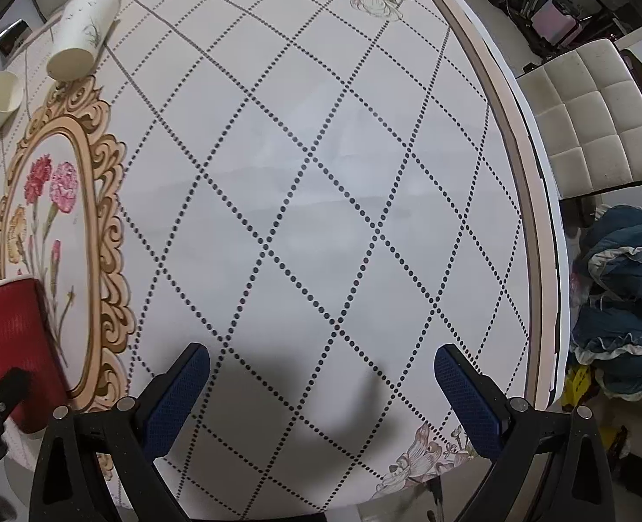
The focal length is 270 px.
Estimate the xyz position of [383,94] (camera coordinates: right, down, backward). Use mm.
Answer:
(45, -120, -165)

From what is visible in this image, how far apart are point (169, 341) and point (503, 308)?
0.239 meters

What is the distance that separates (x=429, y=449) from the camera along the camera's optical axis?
0.164 meters

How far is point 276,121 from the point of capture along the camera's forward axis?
0.155 metres

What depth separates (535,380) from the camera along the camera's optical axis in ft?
0.590

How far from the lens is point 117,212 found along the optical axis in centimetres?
14.0

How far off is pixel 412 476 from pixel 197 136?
301 millimetres

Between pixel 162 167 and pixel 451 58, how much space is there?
0.258 metres

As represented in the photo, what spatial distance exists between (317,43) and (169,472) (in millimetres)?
352

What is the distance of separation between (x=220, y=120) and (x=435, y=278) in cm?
17.5

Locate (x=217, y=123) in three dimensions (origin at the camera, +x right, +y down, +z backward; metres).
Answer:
(-0.067, -0.089, -0.150)

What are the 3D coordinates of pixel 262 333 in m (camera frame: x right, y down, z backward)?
(-0.034, 0.042, -0.151)

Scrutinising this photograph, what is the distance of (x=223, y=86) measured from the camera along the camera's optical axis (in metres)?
0.151

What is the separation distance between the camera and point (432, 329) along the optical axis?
16.6 centimetres

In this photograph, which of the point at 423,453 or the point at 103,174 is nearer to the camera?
the point at 103,174

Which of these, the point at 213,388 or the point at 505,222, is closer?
the point at 213,388

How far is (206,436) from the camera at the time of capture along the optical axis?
14.4cm

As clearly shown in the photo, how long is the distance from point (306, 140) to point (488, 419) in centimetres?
16.8

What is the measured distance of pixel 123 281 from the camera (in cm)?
14.0

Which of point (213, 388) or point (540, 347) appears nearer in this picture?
point (213, 388)

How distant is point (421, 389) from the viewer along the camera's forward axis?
0.164m
